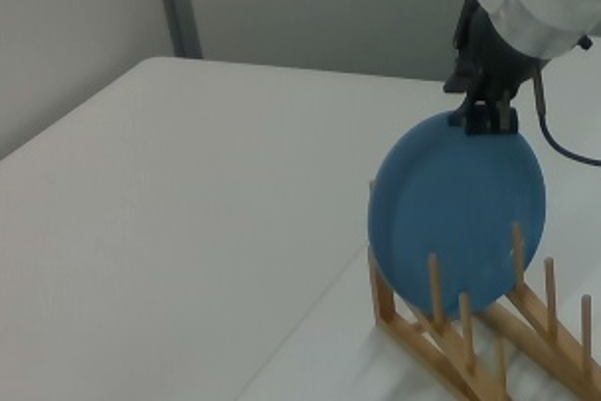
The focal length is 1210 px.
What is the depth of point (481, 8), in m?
0.991
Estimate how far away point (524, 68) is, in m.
0.998
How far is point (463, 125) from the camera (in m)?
1.128
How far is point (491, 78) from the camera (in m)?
1.037
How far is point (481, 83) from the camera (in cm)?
105.8
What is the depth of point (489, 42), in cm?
98.6
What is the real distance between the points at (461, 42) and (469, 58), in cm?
2.9
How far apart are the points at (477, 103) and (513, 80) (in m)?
0.083
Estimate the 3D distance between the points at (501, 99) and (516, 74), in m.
0.036
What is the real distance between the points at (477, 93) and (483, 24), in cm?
9.5
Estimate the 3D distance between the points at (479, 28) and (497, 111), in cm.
7.9
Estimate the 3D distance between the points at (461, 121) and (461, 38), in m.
0.074
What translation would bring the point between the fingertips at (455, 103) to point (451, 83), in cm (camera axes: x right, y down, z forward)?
-0.4, -1.6, -1.0
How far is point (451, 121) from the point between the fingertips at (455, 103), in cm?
2.5
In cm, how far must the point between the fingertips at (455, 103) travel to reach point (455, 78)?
2.9
